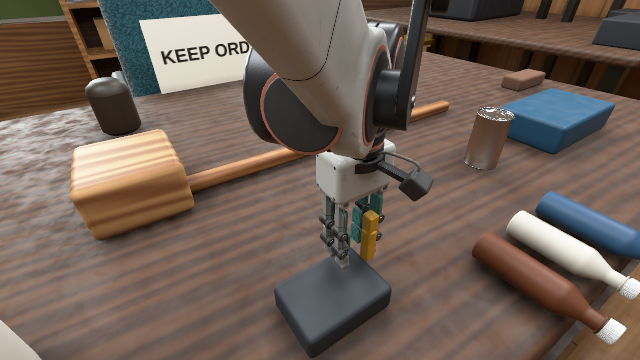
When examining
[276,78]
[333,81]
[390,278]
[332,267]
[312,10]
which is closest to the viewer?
[312,10]

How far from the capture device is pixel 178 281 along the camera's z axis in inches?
19.25

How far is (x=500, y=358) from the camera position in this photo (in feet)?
1.27

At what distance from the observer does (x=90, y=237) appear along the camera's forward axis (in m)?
0.57

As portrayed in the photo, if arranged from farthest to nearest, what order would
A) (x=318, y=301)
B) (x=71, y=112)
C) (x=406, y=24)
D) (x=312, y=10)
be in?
1. (x=406, y=24)
2. (x=71, y=112)
3. (x=318, y=301)
4. (x=312, y=10)

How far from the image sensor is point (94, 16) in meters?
2.90

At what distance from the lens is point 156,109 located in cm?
110.2

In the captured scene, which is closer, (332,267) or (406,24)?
(332,267)

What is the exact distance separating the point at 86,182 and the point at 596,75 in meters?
3.45

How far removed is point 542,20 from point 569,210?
2456 millimetres

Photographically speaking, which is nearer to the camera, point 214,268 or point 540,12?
point 214,268

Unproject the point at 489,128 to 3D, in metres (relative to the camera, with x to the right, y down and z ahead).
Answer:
(0.381, -0.116, 0.688)

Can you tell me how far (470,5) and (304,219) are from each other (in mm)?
2351

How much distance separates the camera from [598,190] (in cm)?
67.1

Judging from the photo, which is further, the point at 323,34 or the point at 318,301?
the point at 318,301

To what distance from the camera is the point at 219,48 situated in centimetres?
124.6

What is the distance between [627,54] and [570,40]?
0.34 m

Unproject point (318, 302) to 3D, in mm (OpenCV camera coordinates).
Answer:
(-2, 162, 405)

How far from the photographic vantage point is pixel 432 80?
1339 mm

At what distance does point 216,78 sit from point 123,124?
490 mm

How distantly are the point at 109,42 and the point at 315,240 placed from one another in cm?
334.8

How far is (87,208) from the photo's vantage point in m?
0.51

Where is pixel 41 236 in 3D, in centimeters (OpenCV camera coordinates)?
(-52.5, 10.7, 57.7)
